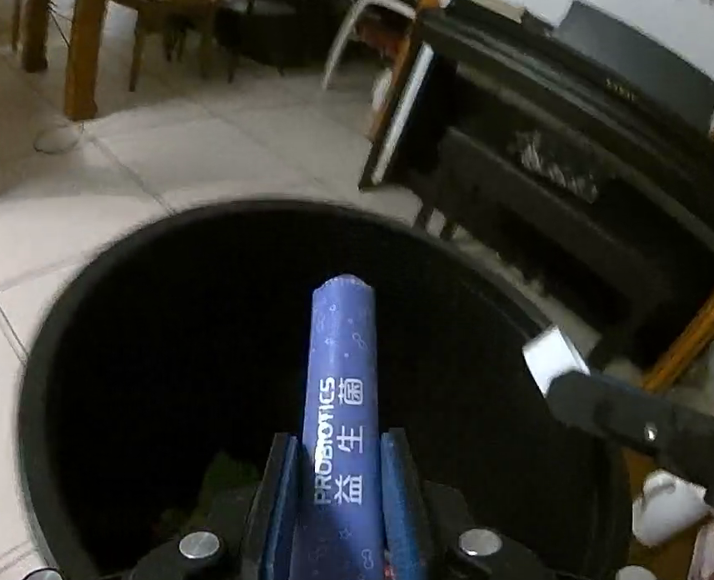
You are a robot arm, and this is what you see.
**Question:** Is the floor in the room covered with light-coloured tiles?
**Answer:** Yes, the floor is covered with light-coloured tiles.

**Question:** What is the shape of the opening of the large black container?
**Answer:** The opening of the container is round.

**Question:** What's the z-distance of the point at (648, 53) from the camera in feet?
**Answer:** 4.4 ft

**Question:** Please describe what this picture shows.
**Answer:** A gripper holds a slender purple-blue sachet over a dark, open bin in a tiled room, with dark furniture and wooden legs in the background.

